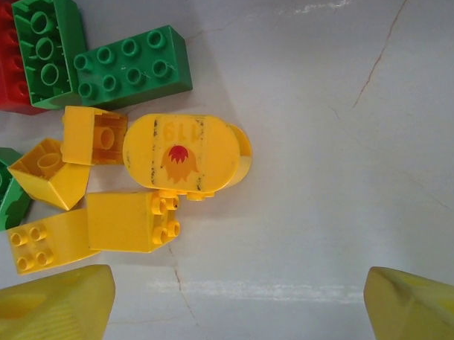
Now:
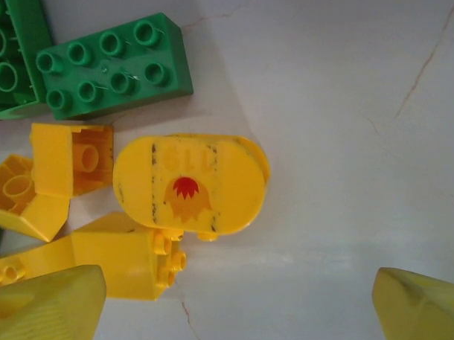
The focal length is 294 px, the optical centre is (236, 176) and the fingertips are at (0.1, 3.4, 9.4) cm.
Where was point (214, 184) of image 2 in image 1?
[200, 150]
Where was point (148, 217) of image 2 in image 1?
[148, 179]
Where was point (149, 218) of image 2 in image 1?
[149, 180]
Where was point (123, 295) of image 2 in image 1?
[124, 248]
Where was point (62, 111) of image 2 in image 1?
[89, 99]
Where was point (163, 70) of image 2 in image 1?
[167, 66]
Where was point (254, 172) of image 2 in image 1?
[231, 141]
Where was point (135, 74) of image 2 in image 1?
[146, 70]
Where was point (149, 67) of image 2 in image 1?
[157, 64]
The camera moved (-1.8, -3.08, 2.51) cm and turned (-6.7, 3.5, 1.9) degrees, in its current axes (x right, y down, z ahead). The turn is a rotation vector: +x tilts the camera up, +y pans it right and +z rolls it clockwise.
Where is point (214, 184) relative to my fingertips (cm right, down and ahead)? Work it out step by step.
Match in image 1: (200, 150)
Lens distortion: small
Corrected for the turn = (200, 150) rotated by (6.7, -3.5, -1.9) degrees = (179, 116)
Disparity in y = 116 - 184 = -68 px
Pixels from centre = 116 - 176 = -60 px
Depth = (focal length * move down - pixels from centre * move ahead) / disparity = (294 * (-3.08) - (-60) * 2.51) / (-68) = (-905.52 - (-150.6)) / (-68) = -754.92 / (-68) = 11.1 cm
Right of the camera = (x - centre x) * depth / focal length = (214 - 236) * 11.1 / 294 = -0.8 cm
Down from the camera = (y - centre y) * depth / focal length = (184 - 176) * 11.1 / 294 = 0.3 cm
From the fingertips = (right, down, depth) - fingertips = (-0.8, 0.3, 11.1) - (0.1, 3.4, 9.4) = (-0.9, -3.1, 1.7) cm
Would the fingertips close on that exact spot? no
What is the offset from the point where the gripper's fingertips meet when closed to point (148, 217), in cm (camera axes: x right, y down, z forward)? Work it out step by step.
Match in image 1: (148, 179)
Lens distortion: small
Corrected for the turn = (148, 179) rotated by (6.7, -3.5, -1.9) degrees = (127, 148)
Disparity in y = 148 - 217 = -69 px
Pixels from centre = 148 - 176 = -28 px
Depth = (focal length * move down - pixels from centre * move ahead) / disparity = (294 * (-3.08) - (-28) * 2.51) / (-69) = (-905.52 - (-70.28)) / (-69) = -835.24 / (-69) = 12.1 cm
Right of the camera = (x - centre x) * depth / focal length = (148 - 236) * 12.1 / 294 = -3.6 cm
Down from the camera = (y - centre y) * depth / focal length = (217 - 176) * 12.1 / 294 = 1.7 cm
From the fingertips = (right, down, depth) - fingertips = (-3.6, 1.7, 12.1) - (0.1, 3.4, 9.4) = (-3.7, -1.7, 2.7) cm
Would the fingertips close on that exact spot? no
